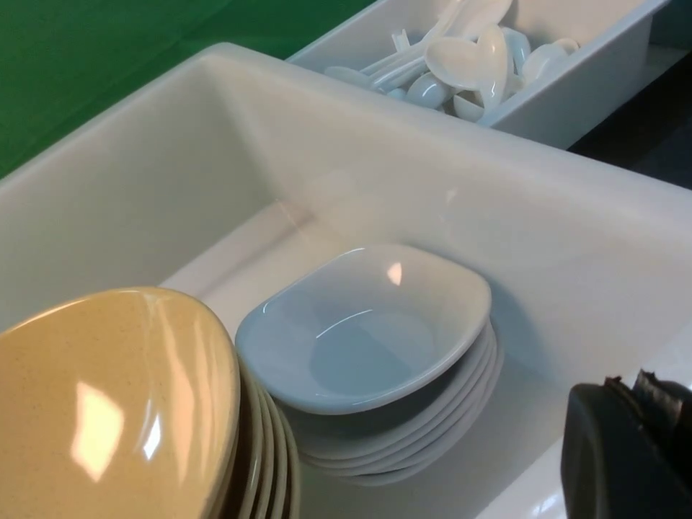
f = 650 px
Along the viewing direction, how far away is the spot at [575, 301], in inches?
11.2 inches
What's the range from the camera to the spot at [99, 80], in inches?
22.7 inches
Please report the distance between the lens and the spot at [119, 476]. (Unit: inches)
11.8 inches
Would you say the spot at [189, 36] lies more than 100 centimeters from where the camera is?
no
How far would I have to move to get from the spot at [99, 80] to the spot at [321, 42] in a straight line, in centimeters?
20.6 centimeters
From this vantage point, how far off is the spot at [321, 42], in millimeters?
637 millimeters
